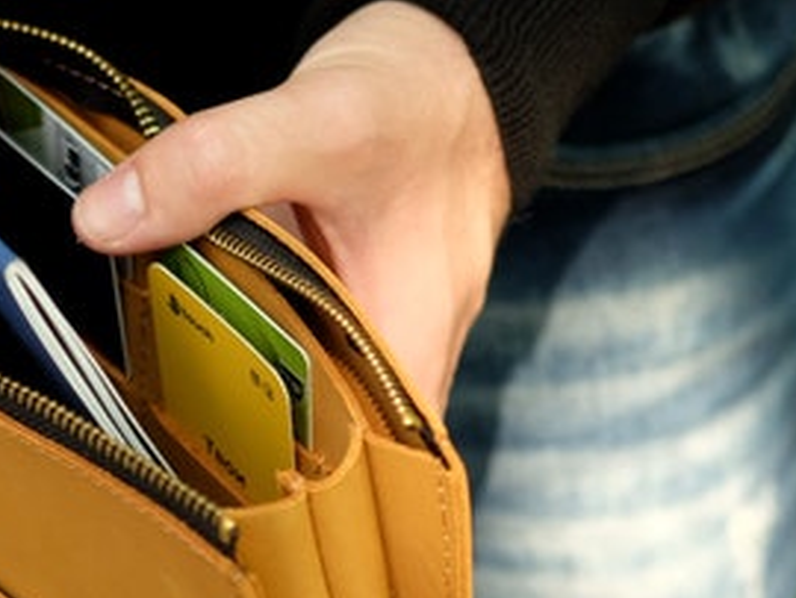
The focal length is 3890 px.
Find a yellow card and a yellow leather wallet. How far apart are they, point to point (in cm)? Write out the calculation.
Yellow card: pixel (219, 387), depth ≈ 87.3 cm
Yellow leather wallet: pixel (172, 543), depth ≈ 81.7 cm
Difference across the image ≈ 3.5 cm
Depth difference = 87.3 − 81.7 = 5.6 cm
Total distance = √(difference across the image² + depth difference²) = √(3.5² + 5.6²) = 6.6 cm
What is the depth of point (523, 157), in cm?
92.1
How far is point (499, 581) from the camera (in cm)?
103.7
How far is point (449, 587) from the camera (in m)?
0.835
